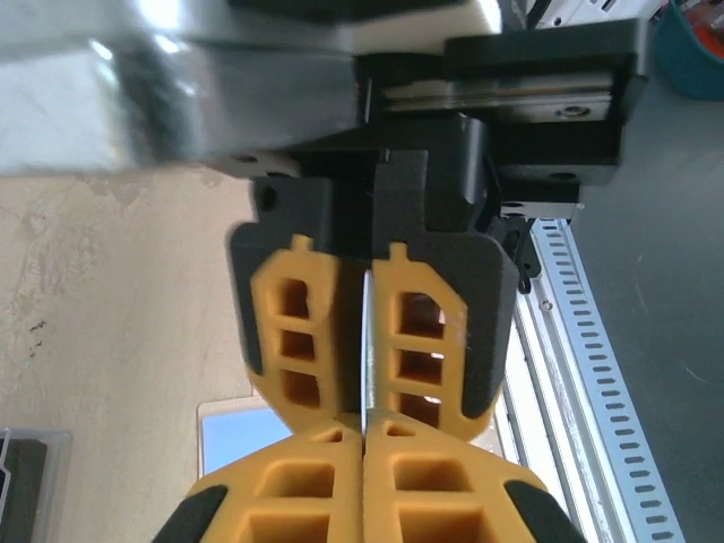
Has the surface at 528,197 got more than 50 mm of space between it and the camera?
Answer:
Yes
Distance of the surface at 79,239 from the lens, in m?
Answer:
The depth is 0.404 m.
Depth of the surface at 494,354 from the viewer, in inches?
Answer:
It's 3.5 in away.
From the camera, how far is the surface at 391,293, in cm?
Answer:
It's about 9.3 cm away.
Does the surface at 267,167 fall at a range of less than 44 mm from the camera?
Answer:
No
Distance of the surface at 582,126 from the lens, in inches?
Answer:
I'd estimate 3.6 in.
